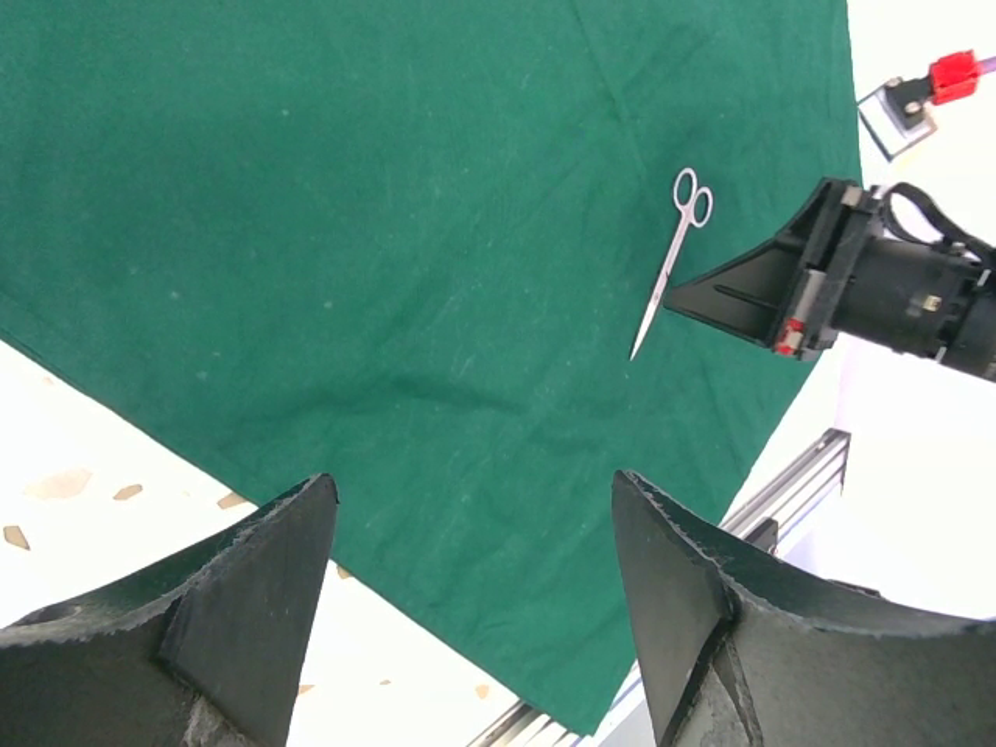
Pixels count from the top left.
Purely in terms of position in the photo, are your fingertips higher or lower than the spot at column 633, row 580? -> higher
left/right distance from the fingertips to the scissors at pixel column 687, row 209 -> 13.5 cm right
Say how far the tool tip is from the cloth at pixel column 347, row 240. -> around 15.5 cm
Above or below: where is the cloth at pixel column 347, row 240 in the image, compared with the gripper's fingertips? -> above
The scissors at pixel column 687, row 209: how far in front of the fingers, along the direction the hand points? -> around 28.8 cm
